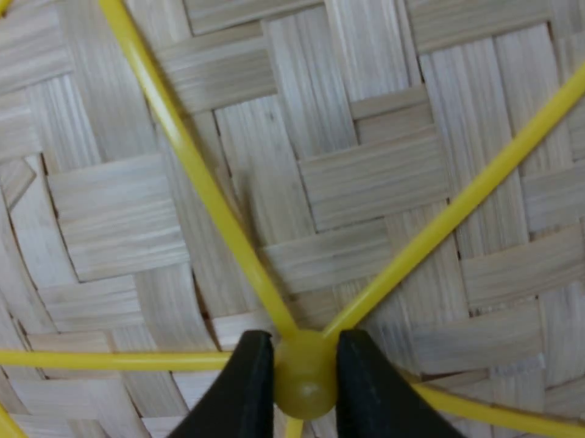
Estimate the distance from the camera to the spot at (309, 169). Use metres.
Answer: Approximately 0.122 m.
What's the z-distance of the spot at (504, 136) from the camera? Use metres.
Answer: Approximately 0.119 m.
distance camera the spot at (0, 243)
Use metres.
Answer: Approximately 0.133 m.
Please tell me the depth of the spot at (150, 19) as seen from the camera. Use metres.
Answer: Approximately 0.116 m.
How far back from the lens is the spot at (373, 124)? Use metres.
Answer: Approximately 0.119 m.
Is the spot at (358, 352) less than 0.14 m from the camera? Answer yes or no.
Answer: Yes.
